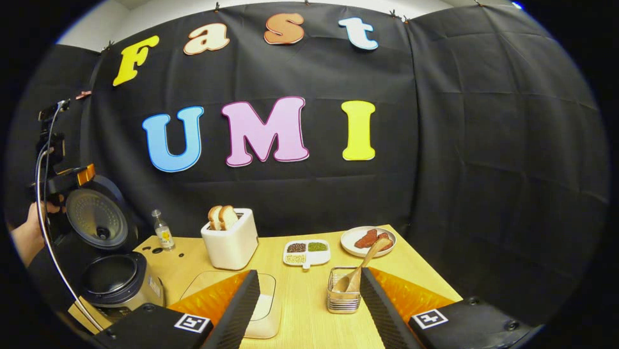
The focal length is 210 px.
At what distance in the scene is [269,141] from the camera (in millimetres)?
830

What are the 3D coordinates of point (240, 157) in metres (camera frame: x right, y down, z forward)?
(-0.286, -0.079, 0.811)

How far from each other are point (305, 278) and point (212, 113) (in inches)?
30.74

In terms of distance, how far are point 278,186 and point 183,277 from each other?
570mm

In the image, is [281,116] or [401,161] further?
[401,161]

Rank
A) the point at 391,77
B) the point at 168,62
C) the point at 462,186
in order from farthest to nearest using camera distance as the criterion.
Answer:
the point at 391,77, the point at 462,186, the point at 168,62

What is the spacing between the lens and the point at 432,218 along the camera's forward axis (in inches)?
38.37

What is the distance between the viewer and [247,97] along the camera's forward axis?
0.777 m

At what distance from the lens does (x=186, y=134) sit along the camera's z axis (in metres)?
0.739

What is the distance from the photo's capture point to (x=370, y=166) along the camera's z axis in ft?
3.197

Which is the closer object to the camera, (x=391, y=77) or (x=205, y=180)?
(x=205, y=180)

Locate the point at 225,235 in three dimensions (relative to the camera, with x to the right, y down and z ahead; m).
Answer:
(-0.244, 0.199, 0.536)

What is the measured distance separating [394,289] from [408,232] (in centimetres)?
119.0

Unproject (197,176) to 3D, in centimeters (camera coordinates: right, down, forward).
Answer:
(-47.5, 0.6, 78.2)

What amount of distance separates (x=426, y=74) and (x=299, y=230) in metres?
1.267

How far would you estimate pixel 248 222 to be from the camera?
26.31 inches

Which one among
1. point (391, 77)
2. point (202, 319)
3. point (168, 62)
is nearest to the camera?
point (202, 319)

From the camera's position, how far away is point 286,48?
780 mm

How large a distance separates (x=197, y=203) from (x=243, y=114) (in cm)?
47.7

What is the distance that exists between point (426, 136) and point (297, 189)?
0.774 meters

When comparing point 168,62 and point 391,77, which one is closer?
point 168,62

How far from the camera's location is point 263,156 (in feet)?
2.735

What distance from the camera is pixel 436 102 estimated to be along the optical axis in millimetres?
947
